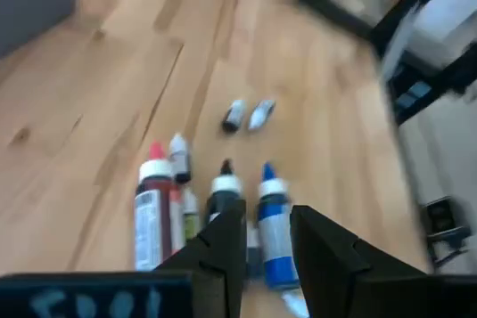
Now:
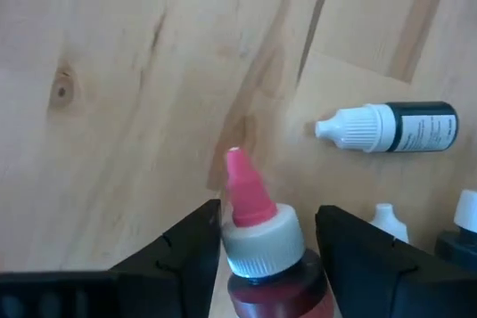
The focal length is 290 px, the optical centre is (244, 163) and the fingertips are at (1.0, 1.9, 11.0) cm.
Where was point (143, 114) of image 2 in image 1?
[65, 150]
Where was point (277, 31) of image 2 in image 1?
[135, 122]
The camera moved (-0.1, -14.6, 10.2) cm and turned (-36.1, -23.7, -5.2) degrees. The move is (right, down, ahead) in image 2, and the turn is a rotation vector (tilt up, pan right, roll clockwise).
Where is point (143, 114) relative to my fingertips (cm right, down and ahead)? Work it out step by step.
Match in image 1: (65, 150)
Lens distortion: small
Without the rotation = (65, 150) rotated by (36.1, 23.7, 5.2) degrees = (192, -64)
Disparity in y = -64 - 114 = -178 px
Pixels from centre = -64 - 163 = -227 px
Depth = (focal length * move down - pixels from centre * move ahead) / disparity = (290 * (-14.6) - (-227) * 10.2) / (-178) = (-4234 - (-2315.4)) / (-178) = -1918.6 / (-178) = 10.8 cm
Right of the camera = (x - centre x) * depth / focal length = (143 - 244) * 10.8 / 290 = -3.8 cm
Down from the camera = (y - centre y) * depth / focal length = (114 - 163) * 10.8 / 290 = -1.8 cm
From the fingertips = (right, down, depth) - fingertips = (-3.8, -1.8, 10.8) - (1.0, 1.9, 11.0) = (-4.8, -3.7, -0.2) cm
If I closed now, would that point be between the fingertips? no
